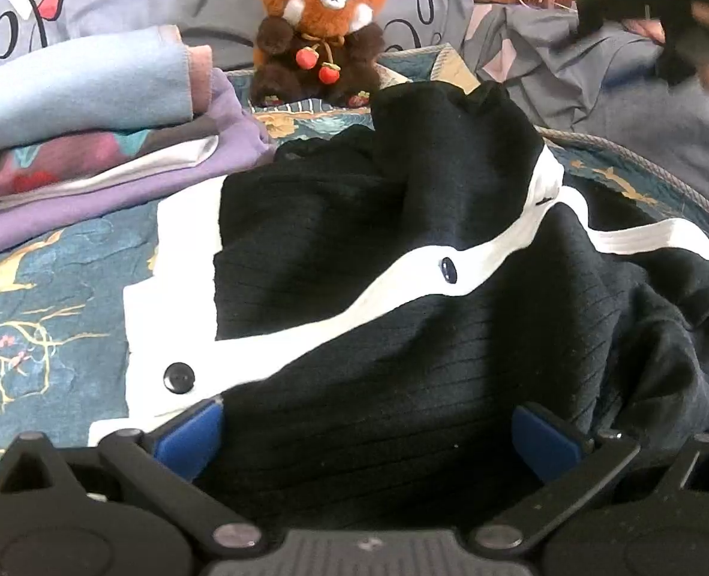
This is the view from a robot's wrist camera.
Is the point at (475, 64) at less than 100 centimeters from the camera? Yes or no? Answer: yes
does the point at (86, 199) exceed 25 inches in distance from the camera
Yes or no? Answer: no
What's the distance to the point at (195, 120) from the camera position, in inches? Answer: Maybe 11.1 inches.
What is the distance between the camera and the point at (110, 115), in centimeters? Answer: Roughly 24.3 centimeters.
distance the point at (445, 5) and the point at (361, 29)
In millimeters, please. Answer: I'd say 282 millimeters.
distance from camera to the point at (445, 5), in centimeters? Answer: 64.0 centimeters from the camera.
